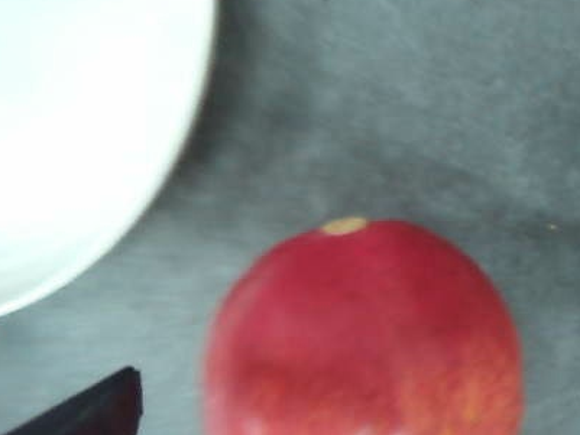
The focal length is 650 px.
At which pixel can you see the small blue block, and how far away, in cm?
can't see any small blue block
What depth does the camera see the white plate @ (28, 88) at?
23.0cm
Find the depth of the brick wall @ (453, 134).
not visible
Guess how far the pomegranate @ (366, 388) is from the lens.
12.4cm
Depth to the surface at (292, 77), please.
20.4cm
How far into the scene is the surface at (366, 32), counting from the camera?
19.6cm
